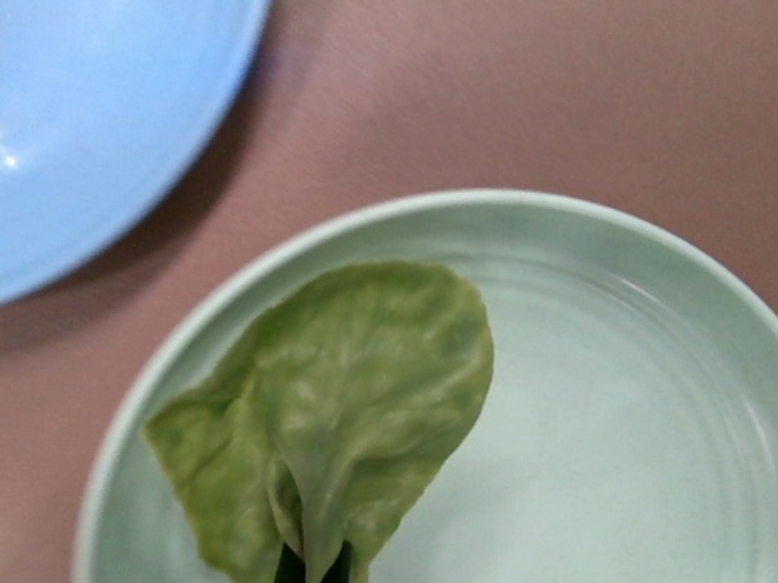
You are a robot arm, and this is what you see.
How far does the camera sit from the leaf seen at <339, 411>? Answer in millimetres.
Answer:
Roughly 151 millimetres.
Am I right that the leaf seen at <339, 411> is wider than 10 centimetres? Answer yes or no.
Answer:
No
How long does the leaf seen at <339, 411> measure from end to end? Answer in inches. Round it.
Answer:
4 inches, roughly.
